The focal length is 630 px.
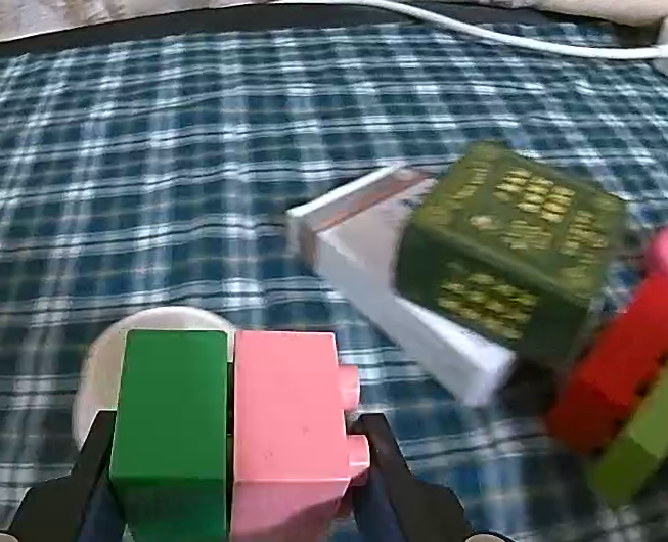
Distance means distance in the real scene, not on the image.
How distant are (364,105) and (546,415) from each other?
0.213m

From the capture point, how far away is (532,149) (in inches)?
12.85

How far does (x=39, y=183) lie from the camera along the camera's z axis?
287mm

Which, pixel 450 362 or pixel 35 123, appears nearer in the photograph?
pixel 450 362

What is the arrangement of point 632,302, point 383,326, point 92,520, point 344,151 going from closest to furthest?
1. point 92,520
2. point 632,302
3. point 383,326
4. point 344,151

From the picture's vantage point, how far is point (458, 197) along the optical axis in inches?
8.02

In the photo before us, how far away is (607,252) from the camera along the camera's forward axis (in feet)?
0.628

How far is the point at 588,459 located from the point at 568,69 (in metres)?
0.306

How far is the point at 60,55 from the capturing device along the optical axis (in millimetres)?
396

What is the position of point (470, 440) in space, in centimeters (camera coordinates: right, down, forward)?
(4.5, 5.4, 19.7)

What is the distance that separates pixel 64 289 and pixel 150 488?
0.164 m

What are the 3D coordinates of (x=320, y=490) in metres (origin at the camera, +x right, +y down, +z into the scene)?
(-0.001, 0.036, 0.100)

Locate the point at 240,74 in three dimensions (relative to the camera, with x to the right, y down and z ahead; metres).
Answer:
(-0.055, -0.121, 0.370)

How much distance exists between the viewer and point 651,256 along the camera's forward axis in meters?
0.250

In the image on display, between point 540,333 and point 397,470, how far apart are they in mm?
103

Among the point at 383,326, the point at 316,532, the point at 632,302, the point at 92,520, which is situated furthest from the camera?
the point at 383,326

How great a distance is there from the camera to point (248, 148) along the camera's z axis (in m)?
0.312

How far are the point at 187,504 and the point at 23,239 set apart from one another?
202 mm

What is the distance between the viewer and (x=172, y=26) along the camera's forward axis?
426mm

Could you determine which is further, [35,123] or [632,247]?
[35,123]

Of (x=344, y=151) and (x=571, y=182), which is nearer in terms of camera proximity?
(x=571, y=182)

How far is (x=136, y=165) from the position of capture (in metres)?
0.300

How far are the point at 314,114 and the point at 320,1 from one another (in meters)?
0.168
